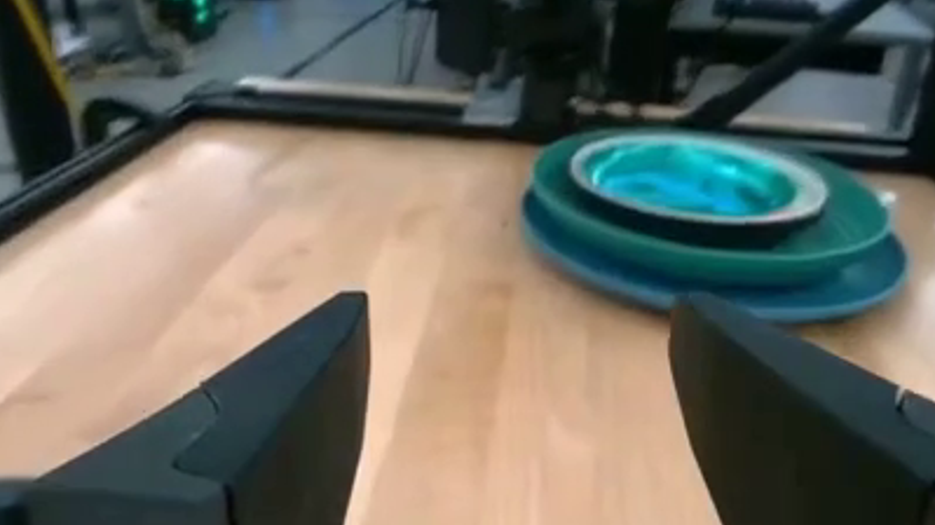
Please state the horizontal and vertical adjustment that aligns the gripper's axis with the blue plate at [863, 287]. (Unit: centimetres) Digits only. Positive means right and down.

[24.6, 15.4]

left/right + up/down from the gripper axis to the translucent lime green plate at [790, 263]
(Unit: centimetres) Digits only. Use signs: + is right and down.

[19.5, 13.6]

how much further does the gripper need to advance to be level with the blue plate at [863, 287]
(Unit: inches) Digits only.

13.0

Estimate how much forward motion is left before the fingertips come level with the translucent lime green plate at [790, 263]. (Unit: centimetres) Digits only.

32.5

